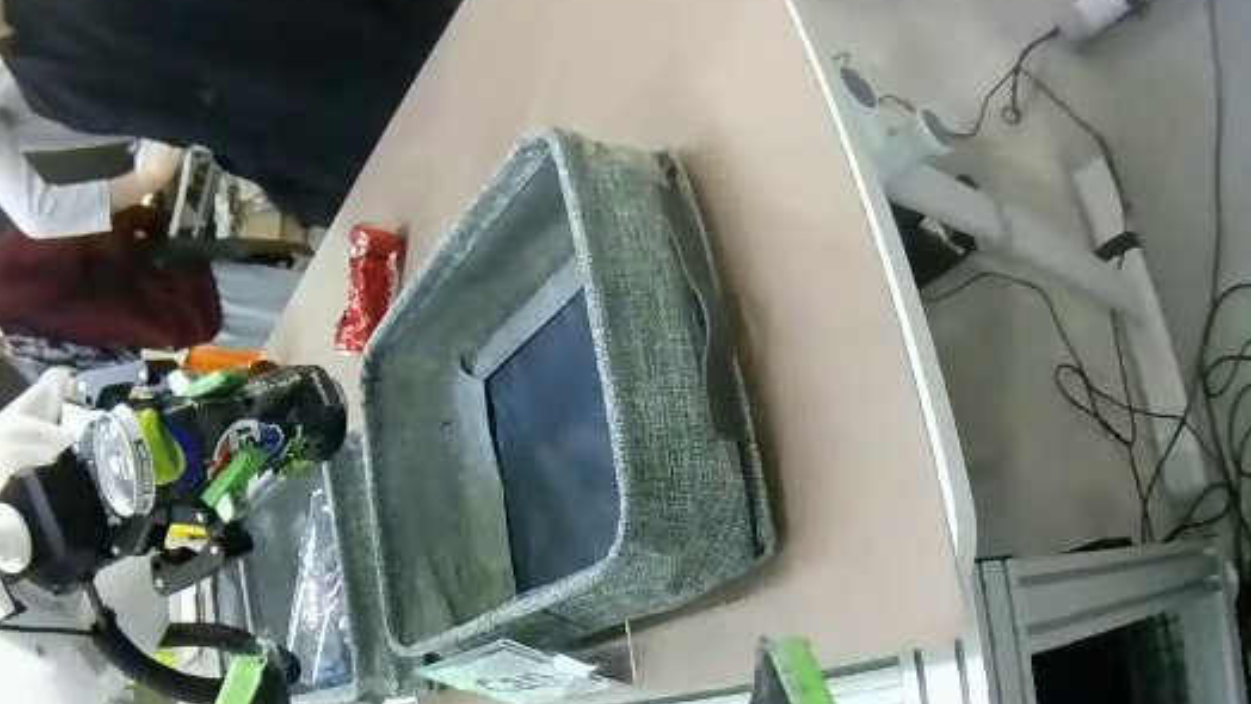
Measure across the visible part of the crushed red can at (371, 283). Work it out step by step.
Physical span ≈ 11.8 cm
Opposite edges: (360, 352), (380, 228)
Span in the image = sqrt((380 - 360)^2 + (352 - 228)^2) = 126 px
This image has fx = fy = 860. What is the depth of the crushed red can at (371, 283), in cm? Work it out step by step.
Distance = focal length * physical span / span in the image = 860 * 11.8 / 126 = 80.5 cm
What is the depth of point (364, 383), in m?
0.607
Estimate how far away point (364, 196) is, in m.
0.917
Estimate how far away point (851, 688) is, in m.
0.474
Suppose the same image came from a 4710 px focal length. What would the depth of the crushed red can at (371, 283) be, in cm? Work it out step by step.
Distance = focal length * physical span / span in the image = 4710 * 11.8 / 126 = 441.1 cm
